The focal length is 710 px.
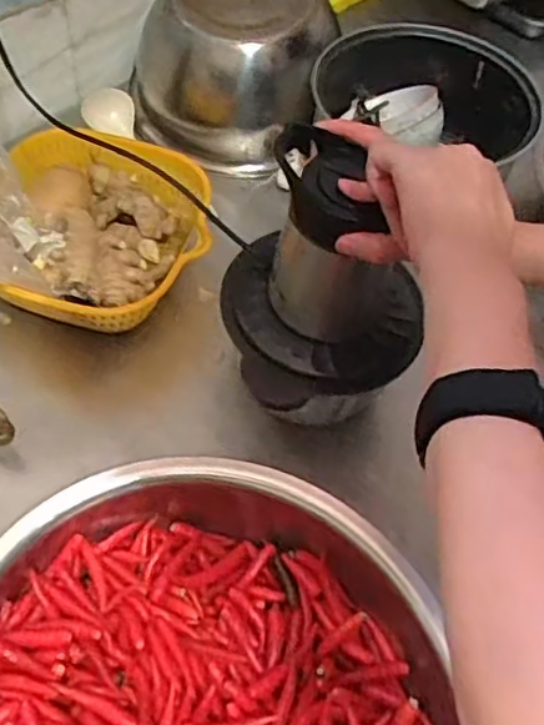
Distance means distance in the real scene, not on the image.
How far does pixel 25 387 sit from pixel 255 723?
0.322 meters

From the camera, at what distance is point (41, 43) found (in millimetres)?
694

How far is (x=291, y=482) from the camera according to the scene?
507 mm

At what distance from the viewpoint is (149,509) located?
52.6 cm

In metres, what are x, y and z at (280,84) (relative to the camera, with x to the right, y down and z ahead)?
(0.008, -0.286, 0.700)

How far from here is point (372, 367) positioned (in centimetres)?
56.2

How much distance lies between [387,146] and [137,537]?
1.012 feet

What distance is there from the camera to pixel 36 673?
439 mm

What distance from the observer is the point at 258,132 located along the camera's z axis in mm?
719

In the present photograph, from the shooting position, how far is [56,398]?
62.2 cm

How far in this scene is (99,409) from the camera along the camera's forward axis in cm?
62.1

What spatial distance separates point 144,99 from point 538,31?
45.0 cm

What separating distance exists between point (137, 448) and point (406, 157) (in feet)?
1.082

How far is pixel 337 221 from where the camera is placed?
1.553 ft

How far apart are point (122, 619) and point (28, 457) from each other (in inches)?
7.25

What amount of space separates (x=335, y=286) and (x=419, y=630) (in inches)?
9.33

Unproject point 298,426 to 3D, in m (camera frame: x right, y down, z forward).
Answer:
(0.019, 0.049, 0.628)

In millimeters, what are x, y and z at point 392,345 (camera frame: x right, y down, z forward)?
(90, -18, 571)
